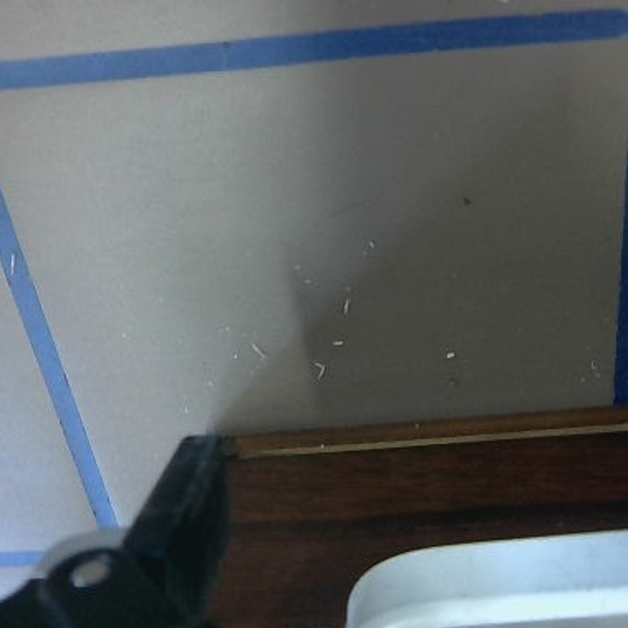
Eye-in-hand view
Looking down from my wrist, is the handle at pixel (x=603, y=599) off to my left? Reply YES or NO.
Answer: NO
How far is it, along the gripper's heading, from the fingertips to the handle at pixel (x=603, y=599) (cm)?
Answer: Looks like 4.2 cm.
